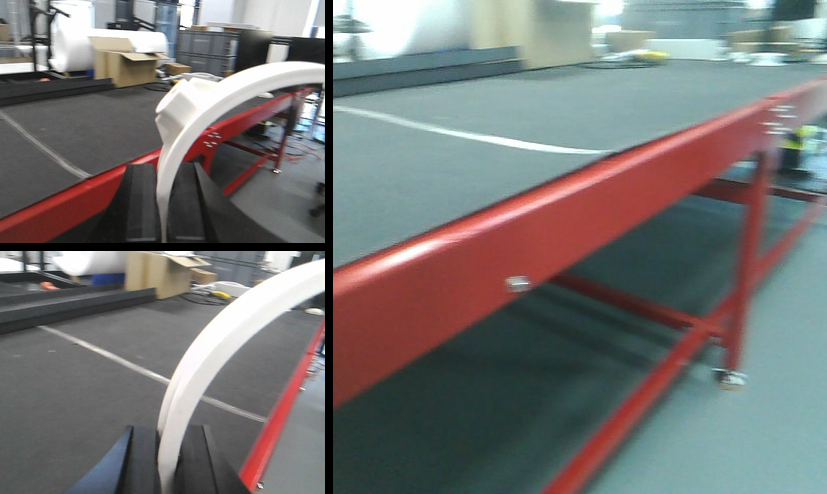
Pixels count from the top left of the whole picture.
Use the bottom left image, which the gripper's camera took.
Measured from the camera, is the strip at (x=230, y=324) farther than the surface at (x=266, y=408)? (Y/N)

N.

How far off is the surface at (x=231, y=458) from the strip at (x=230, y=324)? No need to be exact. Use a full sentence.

The distance of the strip at (x=230, y=324) from the surface at (x=231, y=458) is about 543 millimetres.

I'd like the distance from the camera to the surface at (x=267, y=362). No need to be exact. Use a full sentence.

As far as I can tell, the surface at (x=267, y=362) is 1043 millimetres from the camera.

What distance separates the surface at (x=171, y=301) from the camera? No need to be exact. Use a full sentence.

From the viewpoint of this photo, the surface at (x=171, y=301) is 1749 millimetres away.

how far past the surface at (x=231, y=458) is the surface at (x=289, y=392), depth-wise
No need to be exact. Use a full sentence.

The depth gap between the surface at (x=231, y=458) and the farther surface at (x=289, y=392) is 336 millimetres.

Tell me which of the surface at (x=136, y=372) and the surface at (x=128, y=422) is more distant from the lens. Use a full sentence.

Measured from the camera, the farther of the surface at (x=136, y=372) and the surface at (x=128, y=422) is the surface at (x=136, y=372).

